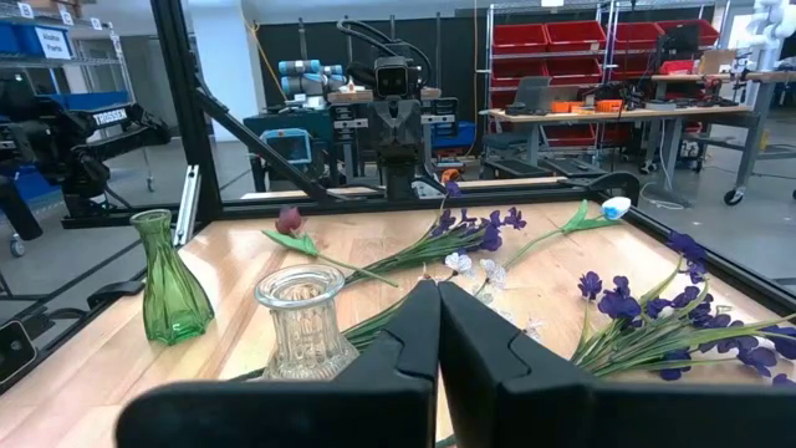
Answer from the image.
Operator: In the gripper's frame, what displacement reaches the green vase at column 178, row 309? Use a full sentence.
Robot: The fingertips will meet the green vase at column 178, row 309 after a gripper-frame move of 9.1 inches to the left, 6.3 inches down and 9.6 inches forward.
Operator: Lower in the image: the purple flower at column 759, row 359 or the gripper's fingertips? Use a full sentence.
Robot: In the image, the purple flower at column 759, row 359 appears lower than the gripper's fingertips.
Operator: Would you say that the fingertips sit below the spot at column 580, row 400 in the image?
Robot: No.
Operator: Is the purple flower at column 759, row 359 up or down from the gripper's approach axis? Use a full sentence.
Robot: For pointing at the purple flower at column 759, row 359, the required vertical shift in the end effector's frame is down.
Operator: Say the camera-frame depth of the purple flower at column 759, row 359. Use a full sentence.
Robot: The distance from the camera to the purple flower at column 759, row 359 comes out to 12.3 inches.
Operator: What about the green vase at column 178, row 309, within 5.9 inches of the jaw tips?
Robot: No
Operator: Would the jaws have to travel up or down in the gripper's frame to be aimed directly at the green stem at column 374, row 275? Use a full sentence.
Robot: To aim directly at the green stem at column 374, row 275, the end effector must shift, in its own frame, down.
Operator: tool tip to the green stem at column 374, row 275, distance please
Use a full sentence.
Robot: Measured at the fingertips, my distance to the green stem at column 374, row 275 is 15.7 inches.
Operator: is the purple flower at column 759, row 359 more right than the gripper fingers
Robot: Yes
